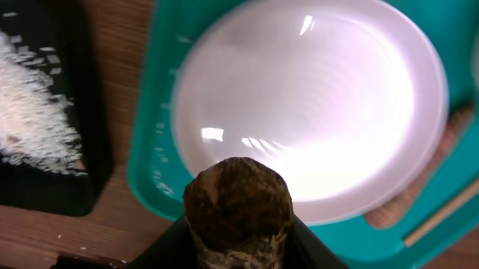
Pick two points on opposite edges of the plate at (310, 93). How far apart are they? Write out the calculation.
Actual size ~ 19.7 cm
Edge pixels: (173, 111), (446, 111)
Size in the image = 446 - 173 = 273 px
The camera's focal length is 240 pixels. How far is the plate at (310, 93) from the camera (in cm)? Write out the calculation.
Depth = focal length * actual size / size in the image = 240 * 19.7 / 273 = 17.3 cm
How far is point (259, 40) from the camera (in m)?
0.166
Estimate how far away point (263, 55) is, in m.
0.170
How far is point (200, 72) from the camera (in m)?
0.177
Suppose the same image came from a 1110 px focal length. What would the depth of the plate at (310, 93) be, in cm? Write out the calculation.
Depth = focal length * actual size / size in the image = 1110 * 19.7 / 273 = 80.1 cm
